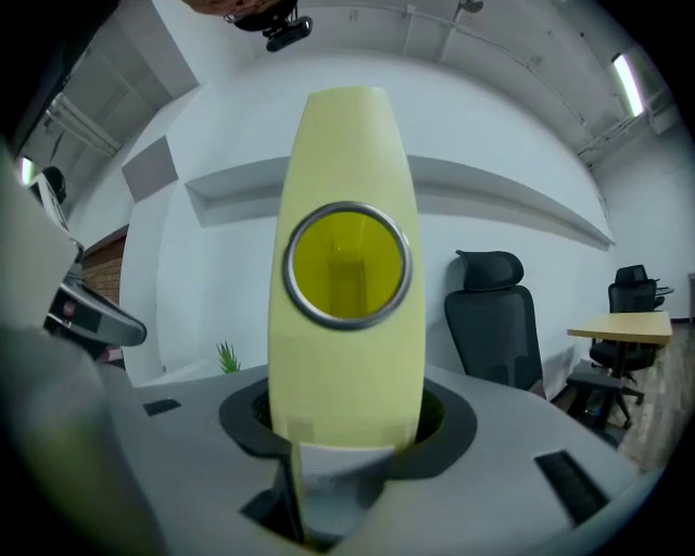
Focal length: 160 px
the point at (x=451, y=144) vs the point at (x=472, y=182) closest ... The point at (x=451, y=144)
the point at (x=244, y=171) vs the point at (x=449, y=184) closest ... The point at (x=244, y=171)
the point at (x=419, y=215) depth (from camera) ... 24.8 inches
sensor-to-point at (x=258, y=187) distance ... 24.2 inches
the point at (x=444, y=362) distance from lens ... 21.6 inches
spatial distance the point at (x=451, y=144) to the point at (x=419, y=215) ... 13.7 inches
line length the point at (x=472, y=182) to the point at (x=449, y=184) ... 4.9 inches
